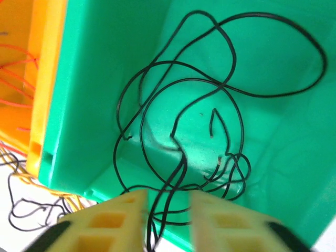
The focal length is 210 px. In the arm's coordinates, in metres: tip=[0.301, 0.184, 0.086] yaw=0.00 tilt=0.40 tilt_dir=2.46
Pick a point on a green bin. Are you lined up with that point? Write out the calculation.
Green bin: at (100, 63)
Going straight down, the gripper lands at: (197, 152)
Gap right in the picture ~ -0.037 m
Gap up in the picture ~ 0.061 m
Picture right, in the arm's axes = (cos(yaw), sin(yaw)) = (cos(0.00), sin(0.00)) = (1.000, 0.000)
Picture up, in the arm's axes = (-sin(yaw), cos(yaw)) = (0.000, 1.000)
Move = gap right * picture right + gap up * picture up = -0.037 * (1.000, 0.000) + 0.061 * (0.000, 1.000) = (-0.037, 0.061) m
Goal = tip + move = (0.301, 0.184) + (-0.037, 0.061) = (0.264, 0.245) m
Length of the move = sqrt((-0.037)**2 + 0.061**2) = 0.071 m
Lined up (within 0.02 m)? 0.071 >= 0.02, so no
